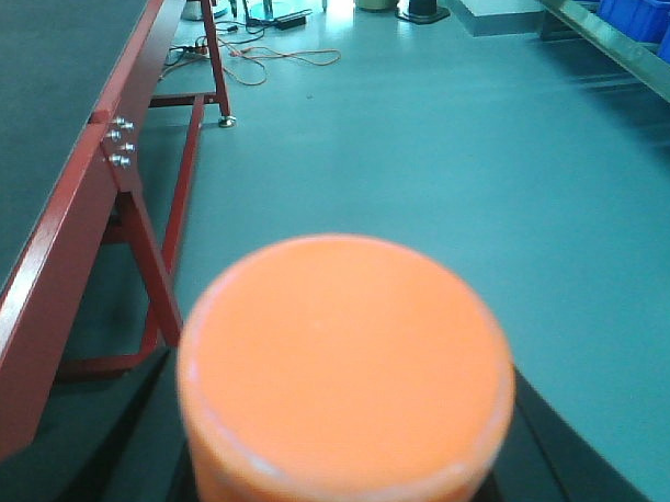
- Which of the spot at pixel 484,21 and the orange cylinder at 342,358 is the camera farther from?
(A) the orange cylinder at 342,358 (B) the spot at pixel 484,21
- B
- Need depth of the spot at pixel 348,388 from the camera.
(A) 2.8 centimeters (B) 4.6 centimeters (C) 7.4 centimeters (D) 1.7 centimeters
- C
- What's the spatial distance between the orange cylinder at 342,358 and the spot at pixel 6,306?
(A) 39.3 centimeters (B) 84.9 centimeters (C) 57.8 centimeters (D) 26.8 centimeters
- C
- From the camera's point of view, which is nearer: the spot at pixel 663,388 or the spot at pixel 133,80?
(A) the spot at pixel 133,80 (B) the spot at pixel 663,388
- A
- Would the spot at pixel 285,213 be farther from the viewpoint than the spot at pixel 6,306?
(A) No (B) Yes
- B
